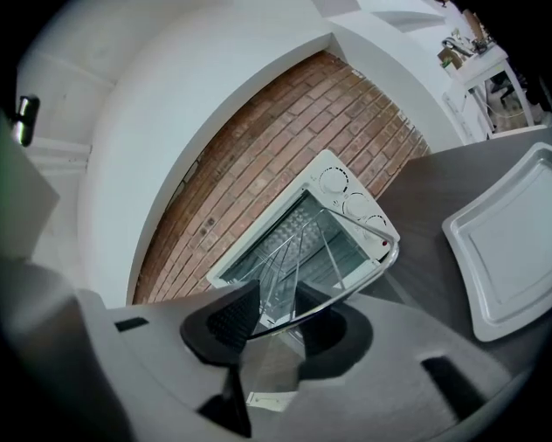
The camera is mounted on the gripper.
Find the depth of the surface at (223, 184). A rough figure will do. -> around 54 cm
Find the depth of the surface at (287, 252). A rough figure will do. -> around 54 cm
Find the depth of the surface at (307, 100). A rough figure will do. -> around 44 cm
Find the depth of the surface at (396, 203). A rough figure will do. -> around 34 cm
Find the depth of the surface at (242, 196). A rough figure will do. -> around 54 cm
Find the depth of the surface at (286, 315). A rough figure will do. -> around 33 cm
